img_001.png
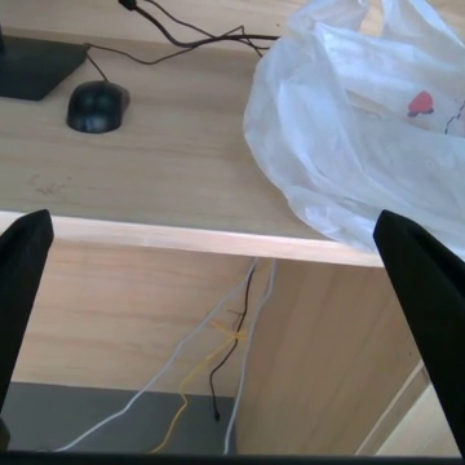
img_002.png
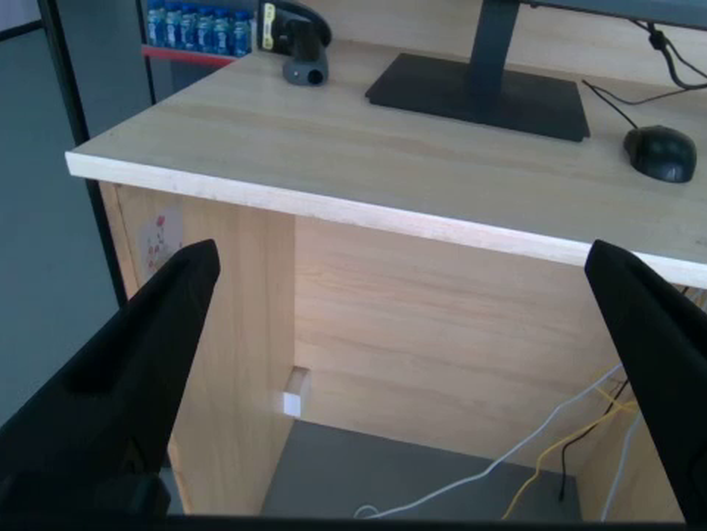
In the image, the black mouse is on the right.
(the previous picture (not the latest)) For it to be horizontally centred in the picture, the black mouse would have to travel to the right.
